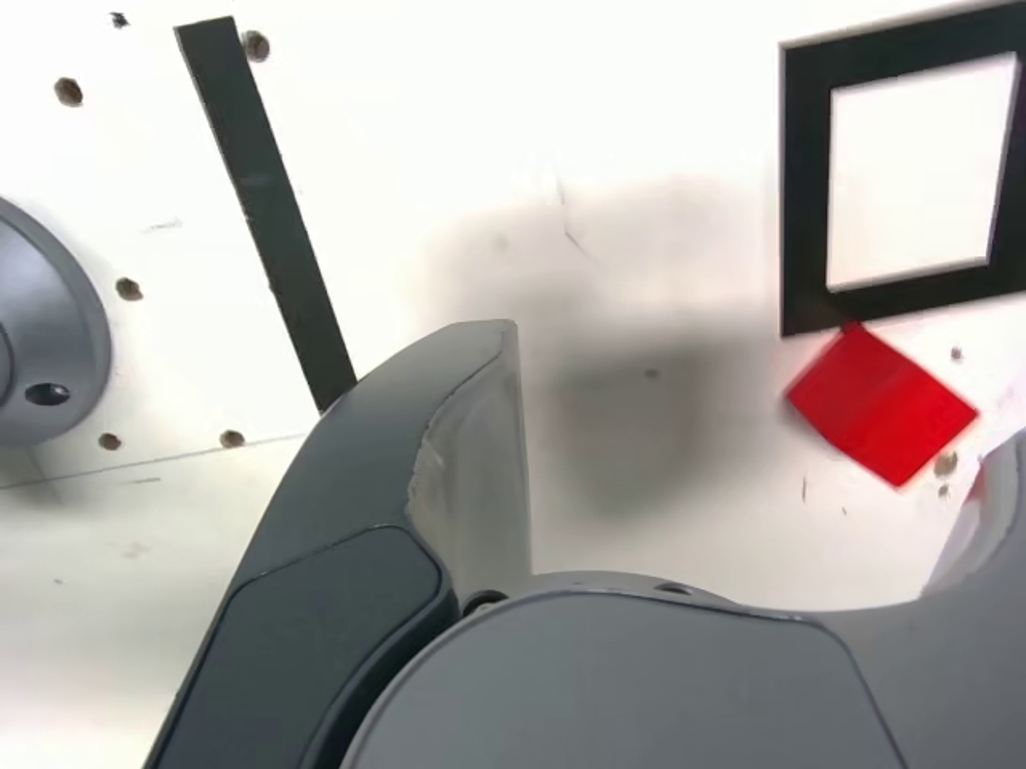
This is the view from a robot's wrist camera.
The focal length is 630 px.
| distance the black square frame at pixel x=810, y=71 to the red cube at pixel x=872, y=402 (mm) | 116 |
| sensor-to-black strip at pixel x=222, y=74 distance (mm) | 202 |
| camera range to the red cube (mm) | 221 |
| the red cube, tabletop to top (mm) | 42 |
